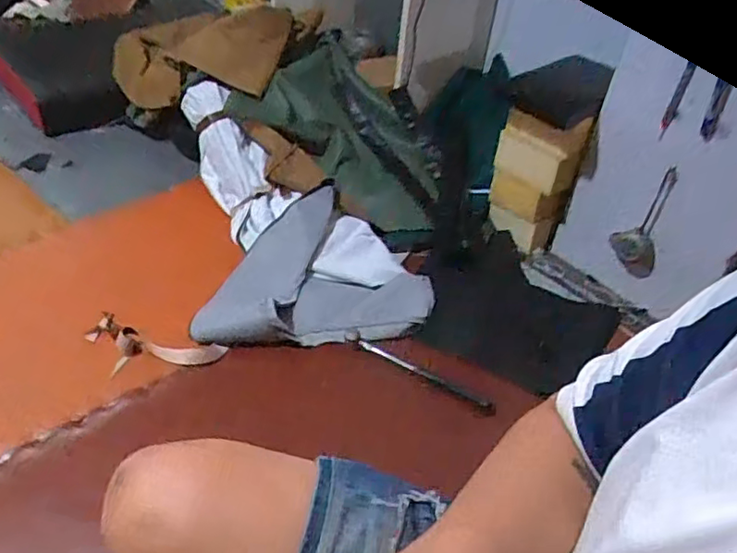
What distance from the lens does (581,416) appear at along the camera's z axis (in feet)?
1.343

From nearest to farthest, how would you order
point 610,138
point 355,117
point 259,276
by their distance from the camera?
point 610,138 < point 259,276 < point 355,117

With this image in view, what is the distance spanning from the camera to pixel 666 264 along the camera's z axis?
110.0cm

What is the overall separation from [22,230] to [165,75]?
1.491 ft

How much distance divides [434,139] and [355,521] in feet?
3.350

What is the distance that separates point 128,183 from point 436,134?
30.77 inches

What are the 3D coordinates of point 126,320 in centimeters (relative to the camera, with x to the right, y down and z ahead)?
(-57.0, 10.3, 145.3)

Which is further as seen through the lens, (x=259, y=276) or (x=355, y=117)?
(x=355, y=117)

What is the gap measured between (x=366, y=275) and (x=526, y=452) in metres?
0.799

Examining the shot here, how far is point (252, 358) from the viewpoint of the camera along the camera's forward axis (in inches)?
40.95

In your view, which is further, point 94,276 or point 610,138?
point 94,276

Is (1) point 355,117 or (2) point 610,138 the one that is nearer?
(2) point 610,138

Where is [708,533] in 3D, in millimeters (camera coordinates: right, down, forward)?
(145, 110, 264)

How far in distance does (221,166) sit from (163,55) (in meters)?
0.339

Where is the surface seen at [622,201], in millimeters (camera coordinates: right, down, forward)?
(470, -139, 1142)

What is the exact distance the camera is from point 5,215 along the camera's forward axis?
1.263 metres

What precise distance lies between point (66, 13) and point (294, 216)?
1480 mm

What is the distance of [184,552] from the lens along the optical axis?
1.351 ft

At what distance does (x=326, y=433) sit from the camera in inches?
38.71

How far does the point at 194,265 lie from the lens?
1.446 meters

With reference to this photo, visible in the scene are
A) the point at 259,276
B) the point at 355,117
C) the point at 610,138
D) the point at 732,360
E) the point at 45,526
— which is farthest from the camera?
the point at 355,117

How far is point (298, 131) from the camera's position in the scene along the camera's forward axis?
52.76 inches

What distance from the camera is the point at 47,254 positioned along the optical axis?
4.231ft
